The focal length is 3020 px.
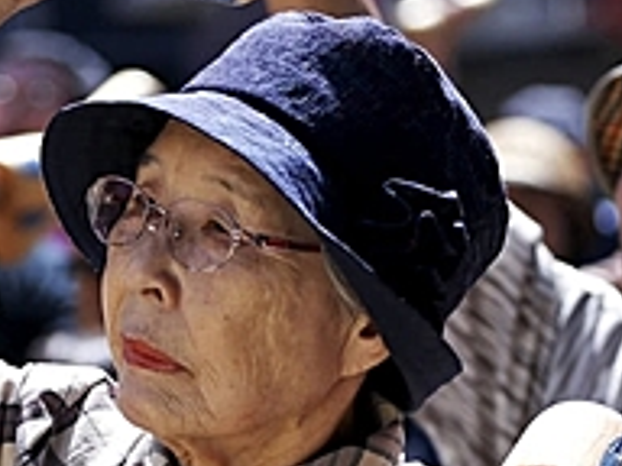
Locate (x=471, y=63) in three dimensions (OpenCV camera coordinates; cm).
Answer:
(83, -89, 1593)

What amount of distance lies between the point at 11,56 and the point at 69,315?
1683 millimetres

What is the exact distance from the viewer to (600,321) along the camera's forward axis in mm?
3520

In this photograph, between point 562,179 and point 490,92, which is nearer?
point 562,179

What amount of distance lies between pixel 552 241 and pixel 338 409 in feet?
7.52

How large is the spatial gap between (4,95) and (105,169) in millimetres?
3680

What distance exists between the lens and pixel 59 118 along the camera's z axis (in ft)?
8.27

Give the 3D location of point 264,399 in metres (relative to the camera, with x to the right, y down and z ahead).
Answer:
(-0.04, 0.13, 2.41)

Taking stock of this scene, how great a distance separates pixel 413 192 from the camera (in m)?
2.41

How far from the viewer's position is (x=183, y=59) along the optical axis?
14862 millimetres

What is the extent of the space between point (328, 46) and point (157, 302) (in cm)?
25

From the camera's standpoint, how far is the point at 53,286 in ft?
16.9

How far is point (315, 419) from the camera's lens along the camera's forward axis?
248cm

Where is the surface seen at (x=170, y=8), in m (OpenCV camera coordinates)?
(-0.72, -1.16, 15.59)

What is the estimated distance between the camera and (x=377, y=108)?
7.93 feet

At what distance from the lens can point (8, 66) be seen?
644 cm

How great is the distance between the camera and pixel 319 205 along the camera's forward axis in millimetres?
2355

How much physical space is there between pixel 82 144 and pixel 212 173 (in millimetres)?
180

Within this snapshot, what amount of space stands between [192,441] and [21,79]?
12.7ft
